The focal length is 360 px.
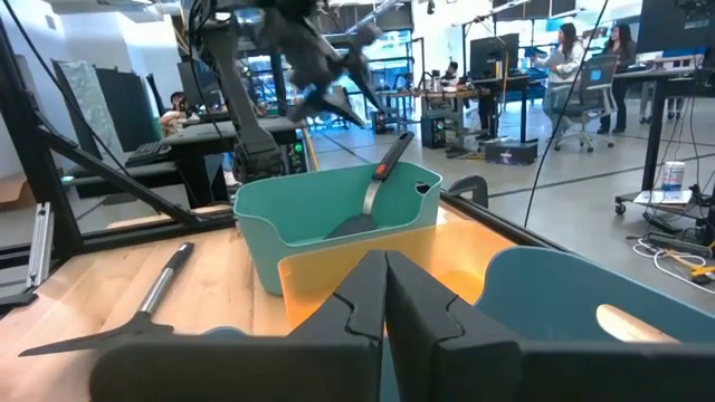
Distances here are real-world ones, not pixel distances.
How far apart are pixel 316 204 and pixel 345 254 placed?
0.655ft

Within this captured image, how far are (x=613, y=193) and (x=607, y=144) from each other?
197.7 centimetres

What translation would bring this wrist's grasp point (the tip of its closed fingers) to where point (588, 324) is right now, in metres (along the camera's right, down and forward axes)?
(0.147, 0.063, 0.134)

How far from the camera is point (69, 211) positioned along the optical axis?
67.3cm

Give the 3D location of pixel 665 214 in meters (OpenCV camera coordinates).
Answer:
(2.067, 0.076, 2.392)

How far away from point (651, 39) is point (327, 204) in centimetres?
288.5

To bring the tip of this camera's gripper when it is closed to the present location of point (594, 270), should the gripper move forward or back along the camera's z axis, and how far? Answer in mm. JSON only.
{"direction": "forward", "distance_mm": 131}

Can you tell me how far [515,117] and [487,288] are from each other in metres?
5.40

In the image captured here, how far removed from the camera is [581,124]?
14.405 ft

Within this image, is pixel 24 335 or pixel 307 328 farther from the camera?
pixel 24 335

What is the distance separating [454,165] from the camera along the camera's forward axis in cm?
440.2

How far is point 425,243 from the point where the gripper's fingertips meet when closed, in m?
0.37

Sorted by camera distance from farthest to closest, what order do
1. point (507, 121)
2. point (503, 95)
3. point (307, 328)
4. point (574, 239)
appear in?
point (507, 121) > point (503, 95) > point (574, 239) > point (307, 328)

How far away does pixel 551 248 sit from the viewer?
0.49 meters

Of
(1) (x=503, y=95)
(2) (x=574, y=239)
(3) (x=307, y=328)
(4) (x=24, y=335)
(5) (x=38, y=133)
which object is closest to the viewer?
(3) (x=307, y=328)

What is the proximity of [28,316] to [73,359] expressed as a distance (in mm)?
169

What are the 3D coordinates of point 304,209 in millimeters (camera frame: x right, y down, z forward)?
(-85, 10, 615)

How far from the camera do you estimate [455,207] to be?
705 millimetres

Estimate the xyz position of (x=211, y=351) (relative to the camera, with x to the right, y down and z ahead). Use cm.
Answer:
(-1.4, 1.4, 3.4)

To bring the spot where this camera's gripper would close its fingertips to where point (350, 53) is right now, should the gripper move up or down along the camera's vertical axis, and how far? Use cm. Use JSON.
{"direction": "up", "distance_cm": 22.2}

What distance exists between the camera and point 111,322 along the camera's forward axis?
45.8 centimetres

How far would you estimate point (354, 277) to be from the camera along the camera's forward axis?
84mm

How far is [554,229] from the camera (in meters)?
2.48

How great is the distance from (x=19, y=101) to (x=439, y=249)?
71.5 cm

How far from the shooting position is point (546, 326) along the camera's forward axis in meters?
0.27

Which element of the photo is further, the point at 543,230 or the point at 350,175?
the point at 543,230

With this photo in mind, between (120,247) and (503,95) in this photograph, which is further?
(503,95)
